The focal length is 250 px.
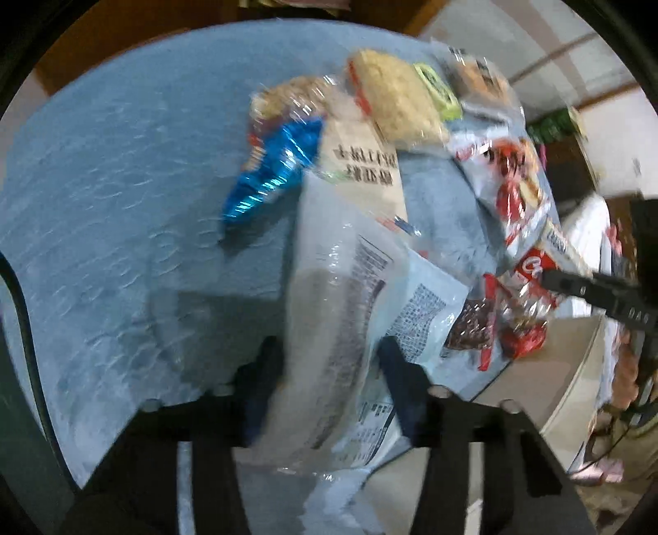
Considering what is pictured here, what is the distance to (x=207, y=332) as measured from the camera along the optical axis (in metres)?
0.108

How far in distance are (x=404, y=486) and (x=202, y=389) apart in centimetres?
15.9

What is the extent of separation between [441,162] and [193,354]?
7.92 inches

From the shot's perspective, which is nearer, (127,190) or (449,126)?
(127,190)

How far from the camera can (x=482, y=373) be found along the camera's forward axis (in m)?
0.162

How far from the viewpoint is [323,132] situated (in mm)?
118

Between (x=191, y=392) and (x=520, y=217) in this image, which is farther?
(x=520, y=217)

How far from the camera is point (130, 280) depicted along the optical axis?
0.318ft

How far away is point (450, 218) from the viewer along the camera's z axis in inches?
6.24

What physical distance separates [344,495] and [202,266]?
0.544 ft

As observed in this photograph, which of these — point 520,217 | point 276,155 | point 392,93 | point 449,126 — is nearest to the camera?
point 276,155

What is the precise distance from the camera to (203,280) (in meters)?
0.109

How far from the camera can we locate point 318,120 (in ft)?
0.298

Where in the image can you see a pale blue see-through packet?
[341, 288]

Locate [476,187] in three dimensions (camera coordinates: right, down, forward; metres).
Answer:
(0.122, -0.075, 0.171)

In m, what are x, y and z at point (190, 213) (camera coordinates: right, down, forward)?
(-0.067, -0.032, 0.108)

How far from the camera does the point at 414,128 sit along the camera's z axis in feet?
0.385

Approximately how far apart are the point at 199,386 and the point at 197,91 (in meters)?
0.170
